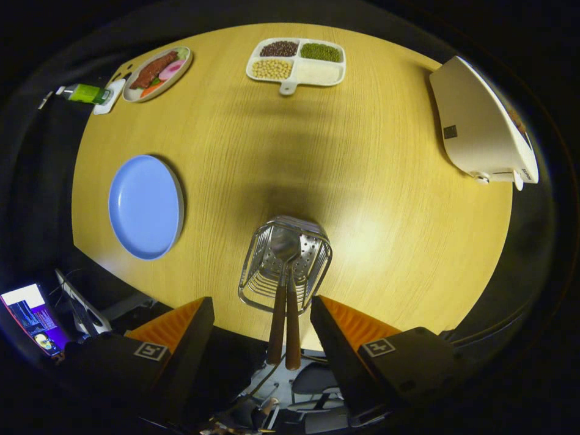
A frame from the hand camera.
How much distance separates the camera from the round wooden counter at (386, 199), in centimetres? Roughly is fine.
That's 24 cm.
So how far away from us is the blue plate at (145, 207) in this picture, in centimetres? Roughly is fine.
The depth is 30 cm.
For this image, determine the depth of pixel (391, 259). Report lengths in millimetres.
That's 247 mm.
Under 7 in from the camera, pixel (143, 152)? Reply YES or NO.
NO
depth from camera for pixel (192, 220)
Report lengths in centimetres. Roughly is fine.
29 cm, roughly.
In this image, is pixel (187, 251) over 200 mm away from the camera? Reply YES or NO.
YES
